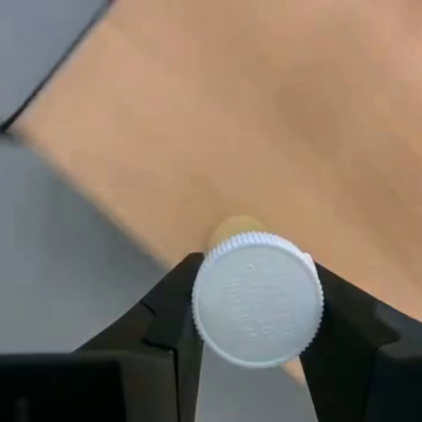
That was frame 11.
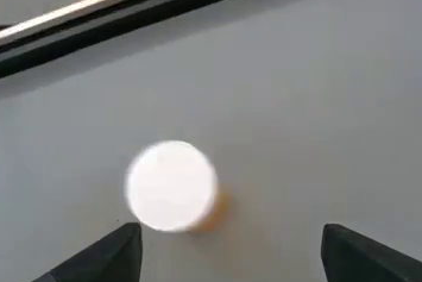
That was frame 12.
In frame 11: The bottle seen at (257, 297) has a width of 2.6 cm.
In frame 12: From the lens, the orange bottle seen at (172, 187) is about 18.8 cm away.
